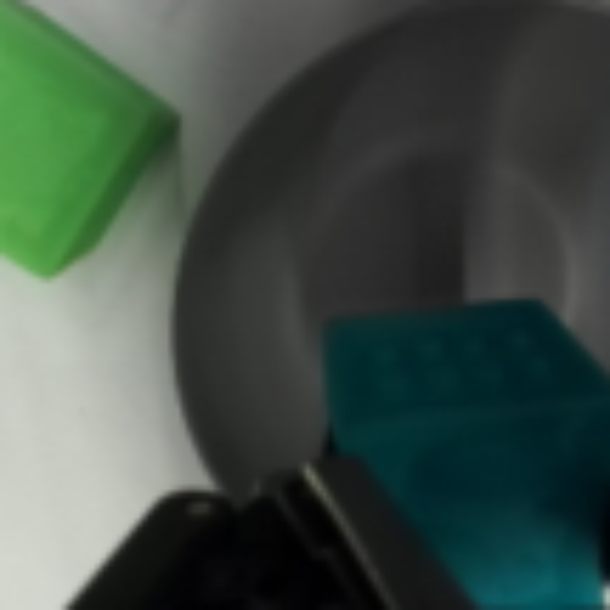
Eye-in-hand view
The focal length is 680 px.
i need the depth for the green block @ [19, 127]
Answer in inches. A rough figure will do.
7 in
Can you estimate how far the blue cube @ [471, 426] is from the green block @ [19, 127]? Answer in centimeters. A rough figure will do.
13 cm
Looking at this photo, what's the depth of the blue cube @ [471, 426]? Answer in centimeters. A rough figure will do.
12 cm
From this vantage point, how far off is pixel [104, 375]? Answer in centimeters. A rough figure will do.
25 cm
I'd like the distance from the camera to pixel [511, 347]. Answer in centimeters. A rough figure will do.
14 cm
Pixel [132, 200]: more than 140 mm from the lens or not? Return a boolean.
true
